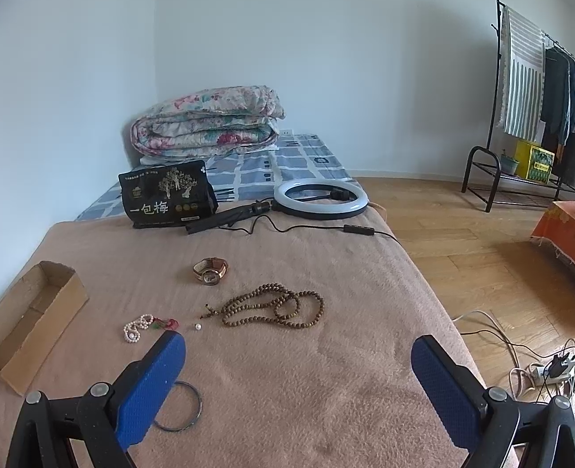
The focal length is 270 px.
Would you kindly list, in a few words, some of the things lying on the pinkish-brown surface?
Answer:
Watch, bead strand, ring light, black bag, open box
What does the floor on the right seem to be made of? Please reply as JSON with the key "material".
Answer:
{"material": "wood"}
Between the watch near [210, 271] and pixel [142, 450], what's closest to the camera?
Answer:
Going with pixel [142, 450].
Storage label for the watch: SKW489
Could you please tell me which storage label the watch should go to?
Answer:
SKW489
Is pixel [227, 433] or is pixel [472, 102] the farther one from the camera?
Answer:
Pixel [472, 102] is further away.
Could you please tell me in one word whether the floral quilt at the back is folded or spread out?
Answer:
Folded
